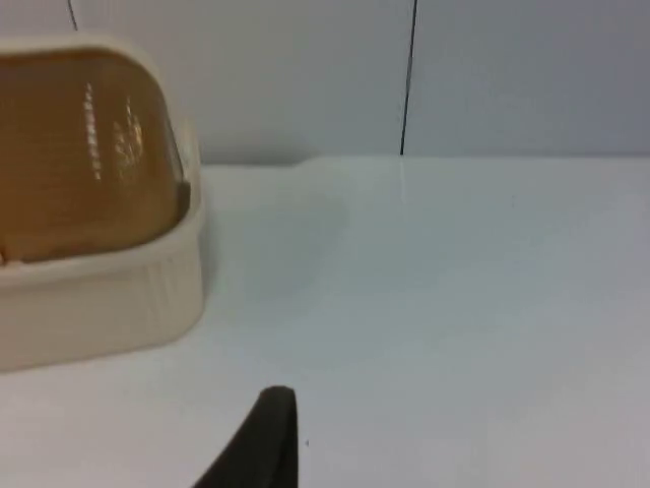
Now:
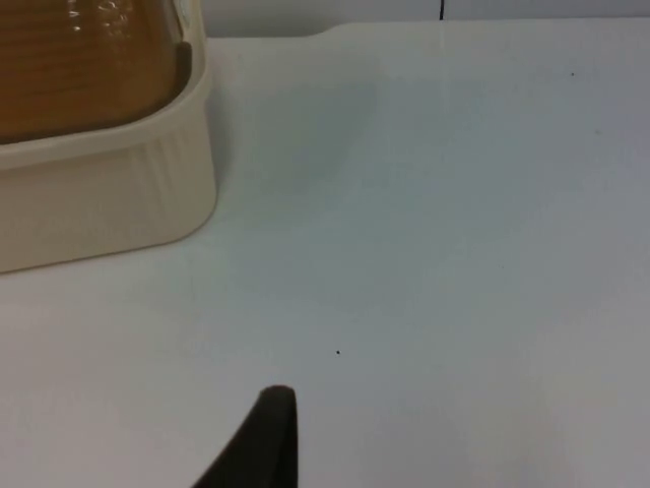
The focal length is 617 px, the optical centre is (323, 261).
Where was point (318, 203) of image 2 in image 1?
[292, 312]
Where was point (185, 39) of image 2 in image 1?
[185, 177]
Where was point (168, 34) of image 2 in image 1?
[171, 174]
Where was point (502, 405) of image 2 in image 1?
out of view
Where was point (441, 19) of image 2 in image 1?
[401, 155]
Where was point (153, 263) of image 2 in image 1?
[145, 365]
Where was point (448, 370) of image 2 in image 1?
[404, 463]
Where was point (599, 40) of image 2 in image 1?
[534, 175]
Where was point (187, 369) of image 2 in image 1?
[172, 462]
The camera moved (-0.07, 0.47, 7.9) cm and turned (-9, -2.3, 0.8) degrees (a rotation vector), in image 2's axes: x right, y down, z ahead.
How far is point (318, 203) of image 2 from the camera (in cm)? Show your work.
In image 1: (292, 312)
Lens distortion: small
Corrected for the turn = (292, 312) rotated by (9, 2.3, -0.8) degrees = (317, 215)
Parallax in y = 215 - 203 = 12 px
Pixels from centre = 215 - 261 = -46 px
Depth = (focal length × move down - pixels from centre × move ahead) / parallax = (617 × 0.47 - (-46) × 7.9) / 12 = (289.99 - (-363.4)) / 12 = 653.39 / 12 = 54.4 cm
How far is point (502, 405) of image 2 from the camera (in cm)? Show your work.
In image 1: out of view, so can't triangulate
Depth ≈ 41.8 cm
